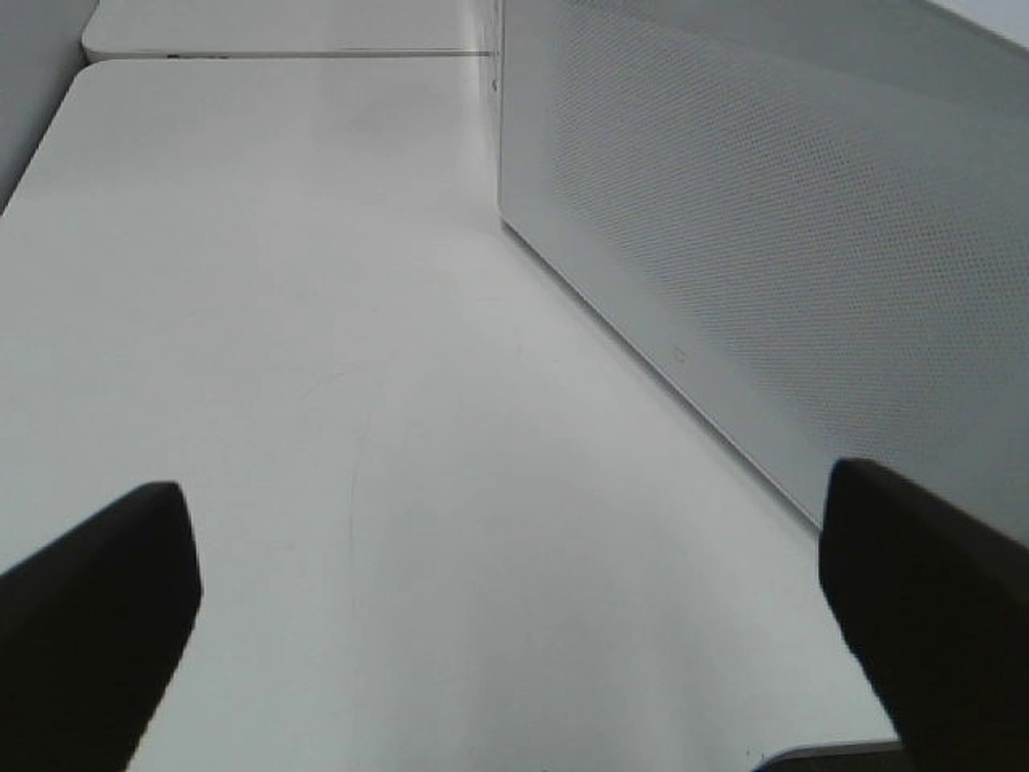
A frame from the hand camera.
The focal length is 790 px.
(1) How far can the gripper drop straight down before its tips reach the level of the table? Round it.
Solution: Approximately 10 in.
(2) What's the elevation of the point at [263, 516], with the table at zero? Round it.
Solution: Approximately 0 in.
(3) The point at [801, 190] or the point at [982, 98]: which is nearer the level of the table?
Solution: The point at [801, 190].
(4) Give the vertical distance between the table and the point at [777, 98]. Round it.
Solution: Approximately 8 in.
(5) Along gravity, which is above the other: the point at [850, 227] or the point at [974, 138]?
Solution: The point at [974, 138].
